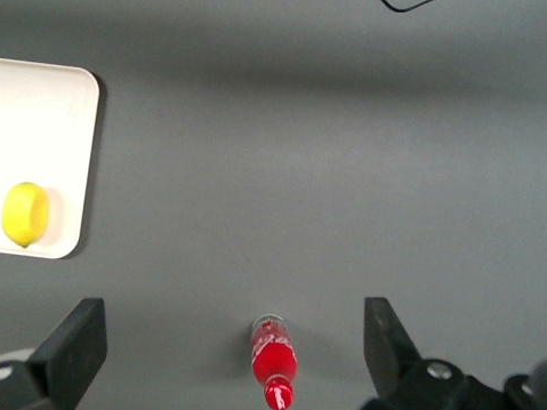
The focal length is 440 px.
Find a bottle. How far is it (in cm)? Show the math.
Pixel: (273, 356)
Edges: (251, 362), (296, 362)
Size in pixels = 296 - 251 = 45 px
Real size ≈ 5.0 cm
Depth = focal length · real size / size in pixels = 440 · 5.0 / 45 = 48.9 cm
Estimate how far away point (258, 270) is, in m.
0.618
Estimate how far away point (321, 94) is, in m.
0.639
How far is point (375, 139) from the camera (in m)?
0.638
